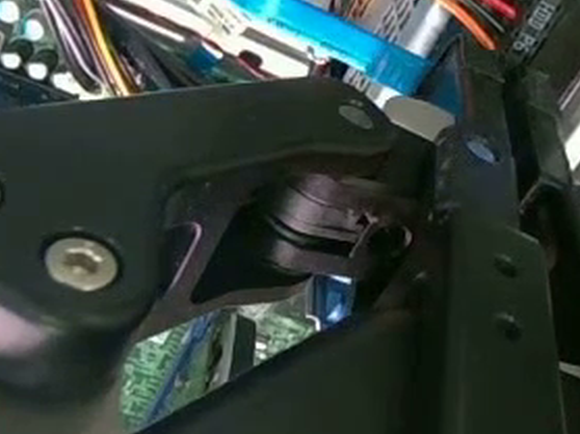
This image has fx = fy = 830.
### What's the z-distance of point (113, 300) from the camera in centimeters?
Approximately 7.5 cm

### Range to point (136, 175) in centimeters?
Approximately 8.8 cm

### Is point (179, 25) or point (462, 310) the nearer one?
Point (462, 310)

### depth of point (362, 426)
(Unit: centimeters)
Approximately 7.7 cm

### Which one is closer to the lens, point (350, 17) or point (558, 192), in this image?
Point (558, 192)

